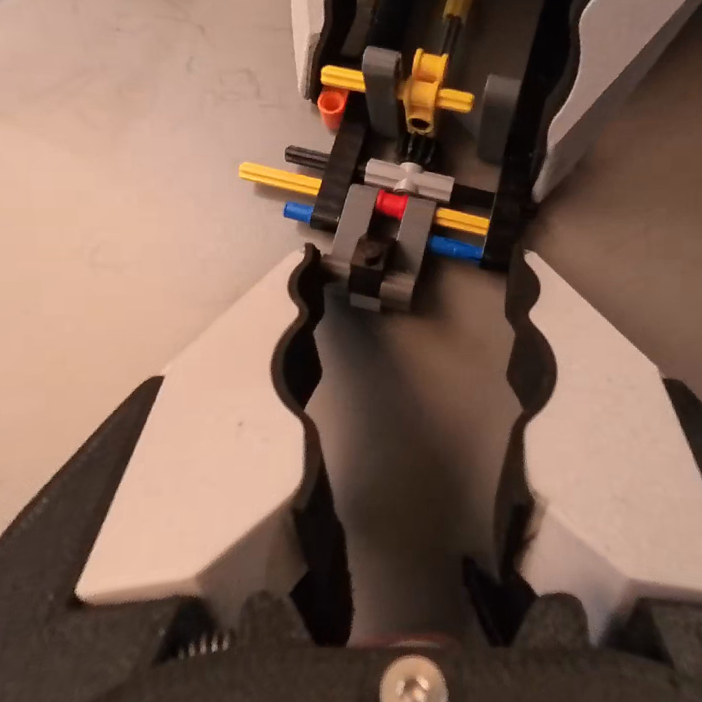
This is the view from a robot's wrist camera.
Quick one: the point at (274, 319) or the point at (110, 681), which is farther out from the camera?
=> Looks like the point at (274, 319).
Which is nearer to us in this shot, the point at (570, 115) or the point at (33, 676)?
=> The point at (33, 676), by the look of it.
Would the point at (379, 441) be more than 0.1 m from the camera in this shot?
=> yes
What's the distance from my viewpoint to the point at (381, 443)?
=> 0.146 m from the camera.
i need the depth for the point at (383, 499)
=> Roughly 0.144 m from the viewpoint.
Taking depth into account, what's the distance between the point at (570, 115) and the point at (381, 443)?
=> Roughly 0.094 m.
